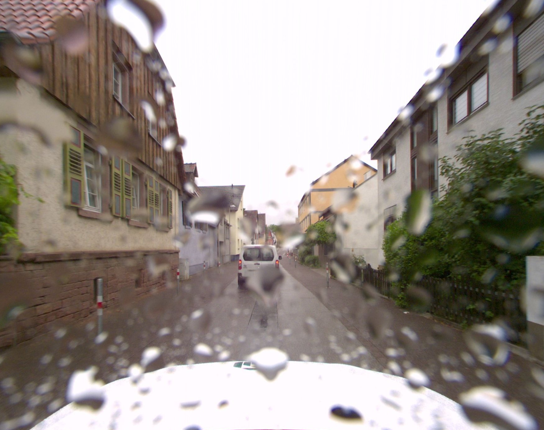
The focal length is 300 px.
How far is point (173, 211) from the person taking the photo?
489 inches

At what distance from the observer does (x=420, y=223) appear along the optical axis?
7.01 metres

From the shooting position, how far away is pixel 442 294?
20.1 ft

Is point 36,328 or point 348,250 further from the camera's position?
point 348,250

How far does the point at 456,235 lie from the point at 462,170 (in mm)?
1415

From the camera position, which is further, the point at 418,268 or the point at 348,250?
the point at 348,250

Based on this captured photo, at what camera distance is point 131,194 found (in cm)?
798

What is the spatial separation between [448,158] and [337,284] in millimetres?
7624

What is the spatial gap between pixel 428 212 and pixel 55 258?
7.52m

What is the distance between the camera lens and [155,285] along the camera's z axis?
967 cm

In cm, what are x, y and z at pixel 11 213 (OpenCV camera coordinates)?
(-370, -3, 408)

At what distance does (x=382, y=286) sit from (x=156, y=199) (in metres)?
7.77

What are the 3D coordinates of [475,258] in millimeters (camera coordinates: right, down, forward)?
(3296, 720, 5048)

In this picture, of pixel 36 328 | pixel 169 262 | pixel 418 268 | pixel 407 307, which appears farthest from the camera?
pixel 169 262

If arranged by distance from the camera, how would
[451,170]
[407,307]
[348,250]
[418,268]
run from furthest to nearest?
[348,250]
[407,307]
[418,268]
[451,170]

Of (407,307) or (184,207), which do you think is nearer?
(407,307)

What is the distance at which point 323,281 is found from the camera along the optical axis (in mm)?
13603

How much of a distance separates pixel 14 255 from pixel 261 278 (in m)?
8.62

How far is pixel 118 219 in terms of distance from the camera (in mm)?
7351

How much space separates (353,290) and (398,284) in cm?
299

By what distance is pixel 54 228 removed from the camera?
16.2ft

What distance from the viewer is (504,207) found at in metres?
4.57

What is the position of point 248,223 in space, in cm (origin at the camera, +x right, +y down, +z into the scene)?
(-509, 192, 6408)
